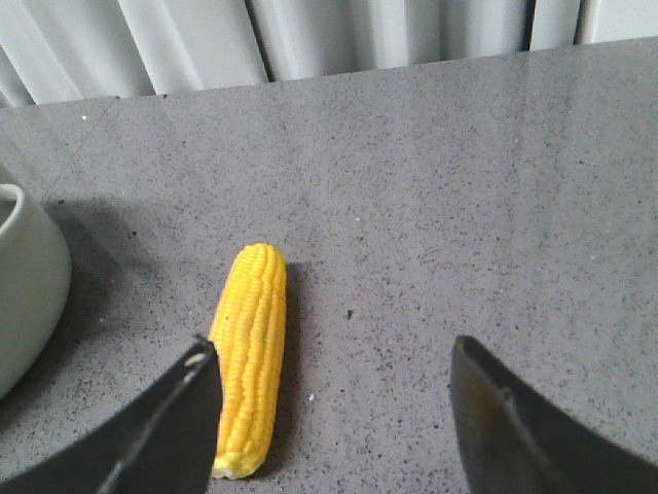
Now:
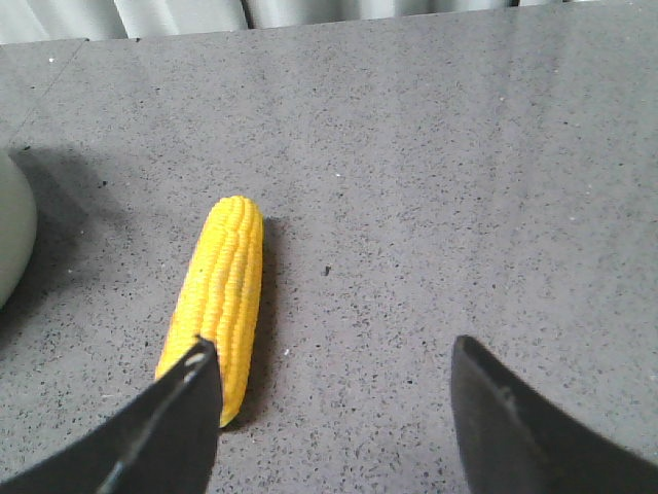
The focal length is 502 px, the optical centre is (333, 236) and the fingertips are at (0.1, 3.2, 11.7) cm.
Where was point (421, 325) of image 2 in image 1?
[444, 368]
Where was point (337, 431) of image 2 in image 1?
[364, 478]
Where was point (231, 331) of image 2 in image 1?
[257, 378]
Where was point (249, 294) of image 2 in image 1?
[273, 340]
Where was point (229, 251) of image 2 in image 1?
[254, 298]
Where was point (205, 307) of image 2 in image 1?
[231, 355]
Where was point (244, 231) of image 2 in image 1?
[267, 277]
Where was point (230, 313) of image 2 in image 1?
[255, 359]
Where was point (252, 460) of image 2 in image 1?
out of view
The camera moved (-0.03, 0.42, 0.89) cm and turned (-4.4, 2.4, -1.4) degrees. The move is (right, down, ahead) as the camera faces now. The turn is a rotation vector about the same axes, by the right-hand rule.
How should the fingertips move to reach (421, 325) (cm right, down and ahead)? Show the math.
In image 1: (444, 368)
Lens distortion: small
With the camera's turn undone = (444, 368) rotated by (4.4, -2.4, 1.4) degrees = (418, 329)
Parallax in y = 329 - 325 = 4 px, too small to triangulate
Estimated depth ~ 31.8 cm
Right of the camera = (x - centre x) * depth / focal length = (421 - 333) * 31.8 / 502 = 5.6 cm
Down from the camera = (y - centre y) * depth / focal length = (325 - 236) * 31.8 / 502 = 5.6 cm
From the fingertips = (right, down, depth) - fingertips = (5.6, 5.6, 31.8) - (0.1, 3.2, 11.7) = (5.5, 2.4, 20.1) cm
Would closing now pinch that exact spot? no
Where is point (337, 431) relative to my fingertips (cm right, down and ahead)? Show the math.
In image 1: (364, 478)
Lens distortion: small
With the camera's turn undone = (364, 478) rotated by (4.4, -2.4, 1.4) degrees = (337, 432)
Parallax in y = 432 - 431 = 1 px, too small to triangulate
Estimated depth ~ 28.2 cm
Right of the camera = (x - centre x) * depth / focal length = (337 - 333) * 28.2 / 502 = 0.2 cm
Down from the camera = (y - centre y) * depth / focal length = (431 - 236) * 28.2 / 502 = 11.0 cm
From the fingertips = (right, down, depth) - fingertips = (0.2, 11.0, 28.2) - (0.1, 3.2, 11.7) = (0.1, 7.8, 16.5) cm
Would closing now pinch that exact spot? no
